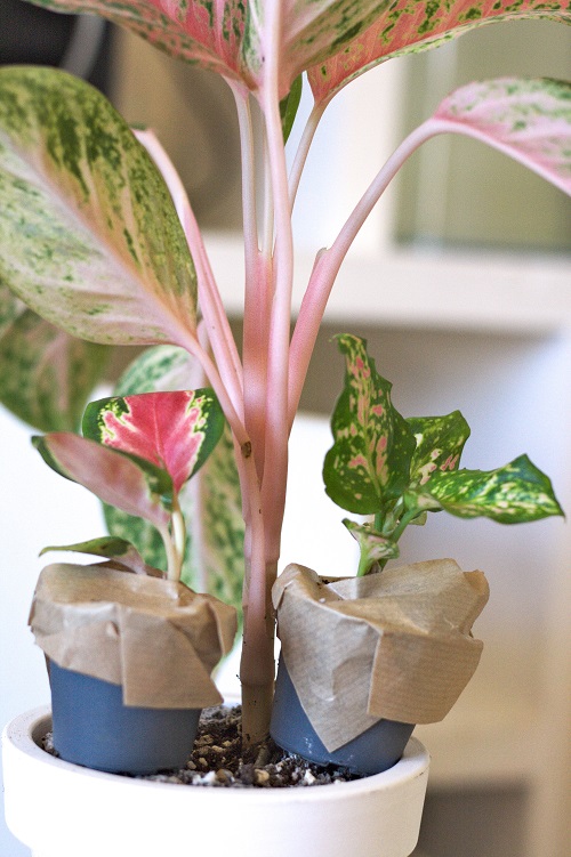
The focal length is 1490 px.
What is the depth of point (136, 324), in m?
0.564
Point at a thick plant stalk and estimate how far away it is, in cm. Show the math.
Position in the image: (334, 264)
Edge pixels: (288, 419), (425, 122)
Size in the image = √((425 − 288)² + (419 − 122)²) = 327 px
True size ≈ 13.0 cm
Depth = focal length × true size ÷ size in the image = 1490 × 13.0 ÷ 327 = 59.2 cm
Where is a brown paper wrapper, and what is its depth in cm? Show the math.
Position in the image: (379, 644)
Edge pixels: (288, 664), (480, 612)
Size in the image = √((480 − 288)² + (664 − 612)²) = 199 px
True size ≈ 7.1 cm
Depth = focal length × true size ÷ size in the image = 1490 × 7.1 ÷ 199 = 53.2 cm
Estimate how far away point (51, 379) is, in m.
0.770
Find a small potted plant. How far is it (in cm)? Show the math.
Position in the image: (394, 609)
Edge pixels: (343, 763), (428, 418)
Size in the image = √((428 − 343)² + (763 − 418)²) = 355 px
True size ≈ 12.9 cm
Depth = focal length × true size ÷ size in the image = 1490 × 12.9 ÷ 355 = 54.1 cm
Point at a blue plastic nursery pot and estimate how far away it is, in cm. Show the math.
Position in the image: (115, 727)
Edge pixels: (51, 704), (190, 753)
Size in the image = √((190 − 51)² + (753 − 704)²) = 147 px
True size ≈ 5.2 cm
Depth = focal length × true size ÷ size in the image = 1490 × 5.2 ÷ 147 = 52.7 cm
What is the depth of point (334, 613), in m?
0.520
